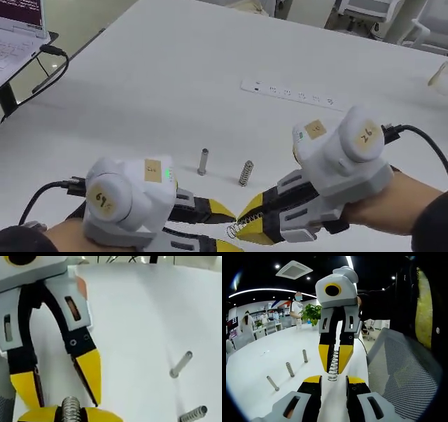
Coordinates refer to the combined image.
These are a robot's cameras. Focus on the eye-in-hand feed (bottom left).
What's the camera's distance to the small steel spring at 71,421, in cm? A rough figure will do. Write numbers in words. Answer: ten centimetres
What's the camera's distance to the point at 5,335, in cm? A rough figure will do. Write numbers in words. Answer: twelve centimetres
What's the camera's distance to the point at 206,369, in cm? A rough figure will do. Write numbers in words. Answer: twenty-seven centimetres
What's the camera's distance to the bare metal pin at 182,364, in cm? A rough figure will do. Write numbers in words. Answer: twenty-three centimetres
